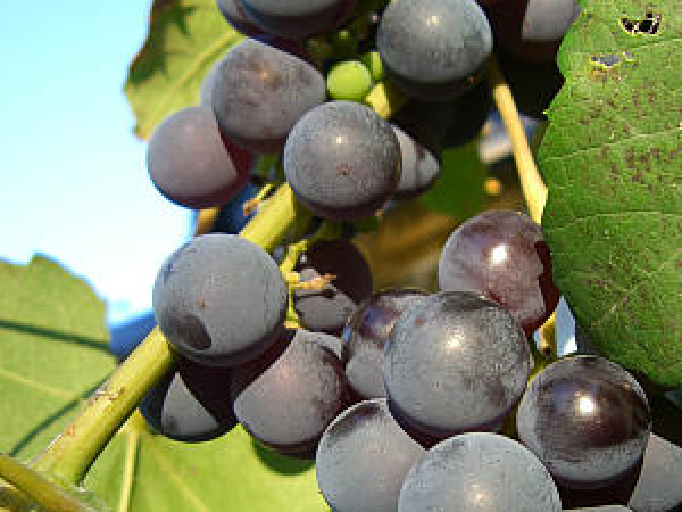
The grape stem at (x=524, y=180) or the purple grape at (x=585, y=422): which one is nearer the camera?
The purple grape.
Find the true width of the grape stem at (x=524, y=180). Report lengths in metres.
0.003 metres.
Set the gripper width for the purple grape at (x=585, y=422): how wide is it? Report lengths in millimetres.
13 millimetres.
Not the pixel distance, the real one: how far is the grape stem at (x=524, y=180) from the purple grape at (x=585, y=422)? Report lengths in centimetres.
3.8 centimetres.
